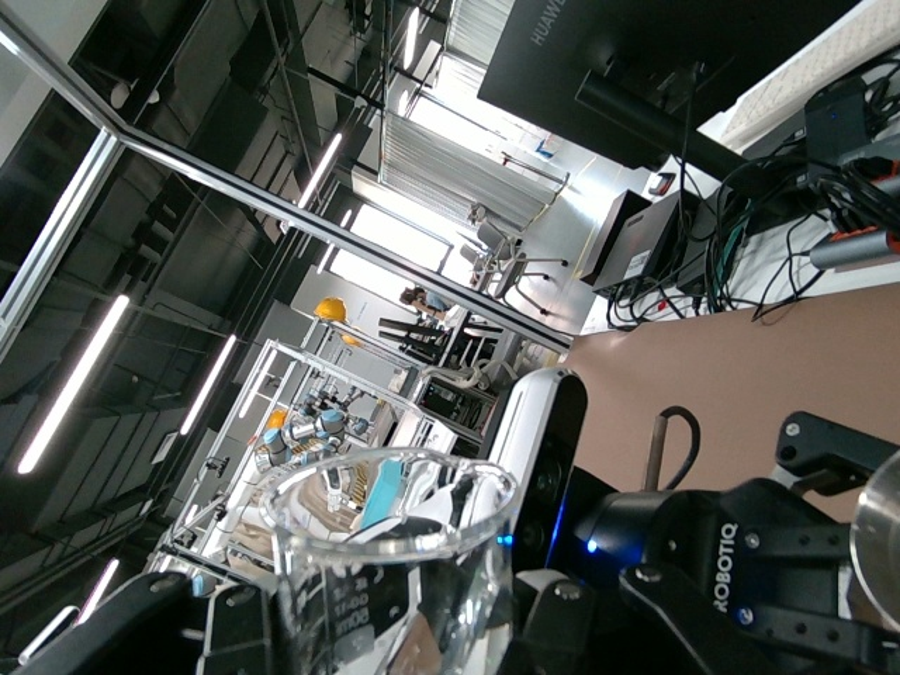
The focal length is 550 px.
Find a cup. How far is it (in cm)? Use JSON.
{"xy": [432, 594], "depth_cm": 9.6}
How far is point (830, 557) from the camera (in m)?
0.143
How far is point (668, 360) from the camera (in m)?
0.835
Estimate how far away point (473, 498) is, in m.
0.124
